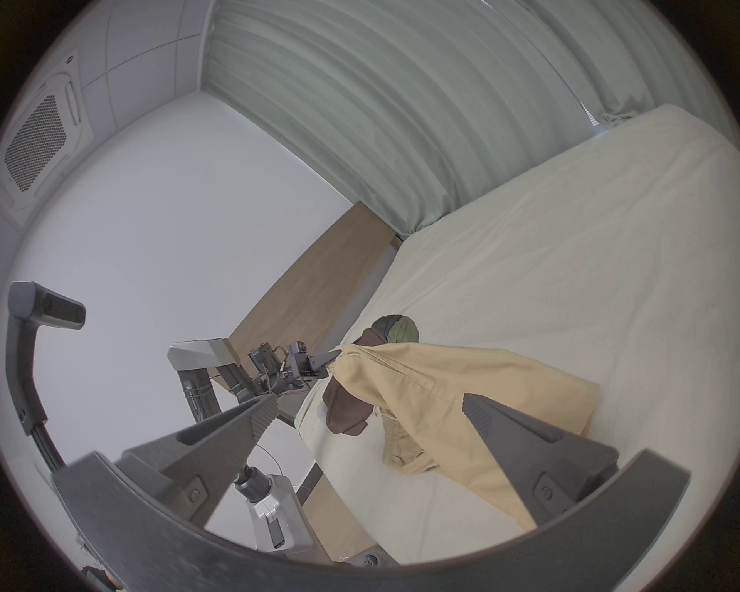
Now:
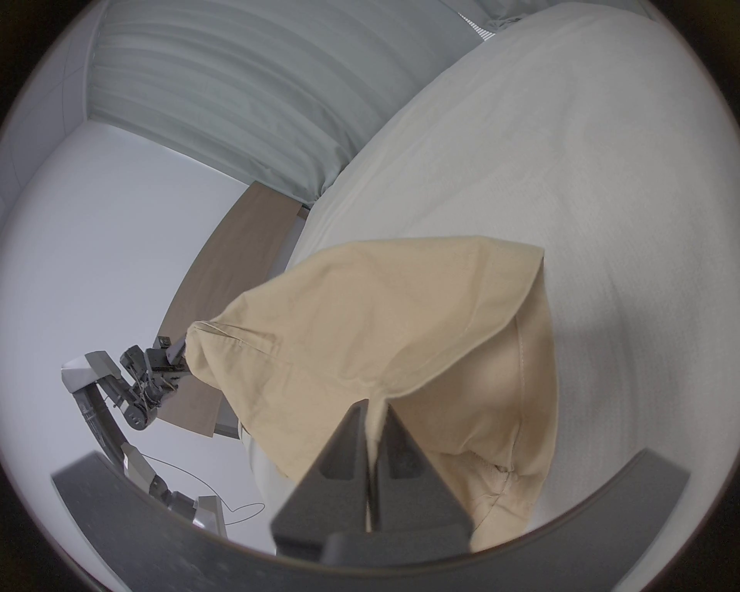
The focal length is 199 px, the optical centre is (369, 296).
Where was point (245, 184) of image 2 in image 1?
[350, 202]
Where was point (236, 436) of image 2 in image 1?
[292, 424]
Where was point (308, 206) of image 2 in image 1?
[401, 237]
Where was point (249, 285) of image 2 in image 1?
[340, 297]
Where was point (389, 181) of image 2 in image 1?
[514, 276]
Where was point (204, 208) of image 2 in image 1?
[310, 213]
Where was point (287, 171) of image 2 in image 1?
[392, 202]
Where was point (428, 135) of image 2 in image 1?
[551, 250]
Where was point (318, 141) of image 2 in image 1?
[429, 185]
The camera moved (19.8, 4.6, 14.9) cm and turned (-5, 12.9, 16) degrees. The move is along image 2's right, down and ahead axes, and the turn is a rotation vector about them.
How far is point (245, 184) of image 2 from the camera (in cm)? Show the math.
Same point in image 1: (350, 202)
Lens distortion: too large to triangulate
Depth: about 119.0 cm
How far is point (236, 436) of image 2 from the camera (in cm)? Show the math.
Same point in image 1: (292, 424)
Lens distortion: too large to triangulate
Depth: about 67.5 cm
